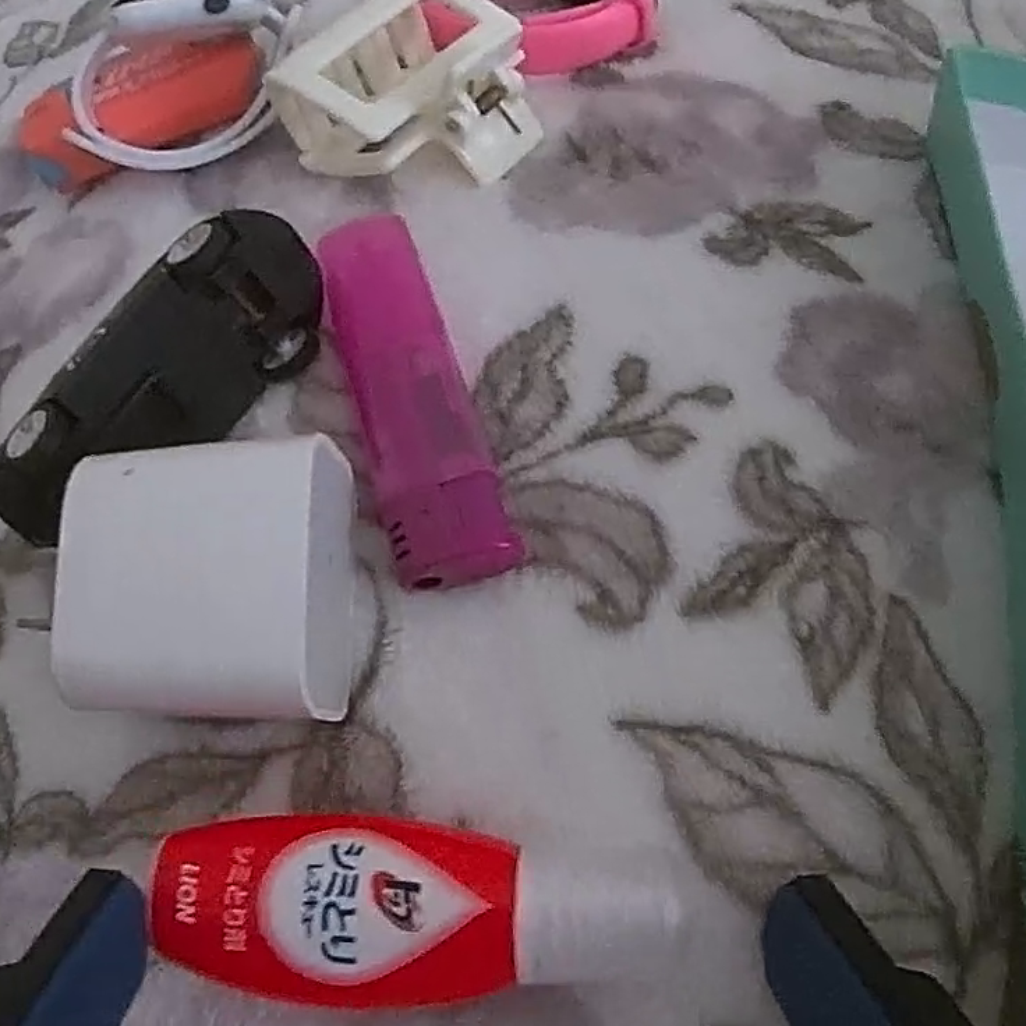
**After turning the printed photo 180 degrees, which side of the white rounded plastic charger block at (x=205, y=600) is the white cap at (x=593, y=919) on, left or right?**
left

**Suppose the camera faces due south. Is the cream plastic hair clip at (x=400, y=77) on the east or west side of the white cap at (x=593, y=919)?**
east

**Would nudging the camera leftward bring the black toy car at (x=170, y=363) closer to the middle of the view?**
yes

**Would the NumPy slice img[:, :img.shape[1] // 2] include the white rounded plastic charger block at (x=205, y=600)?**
yes

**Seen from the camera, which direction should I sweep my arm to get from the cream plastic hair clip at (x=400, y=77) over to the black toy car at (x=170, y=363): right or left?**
left

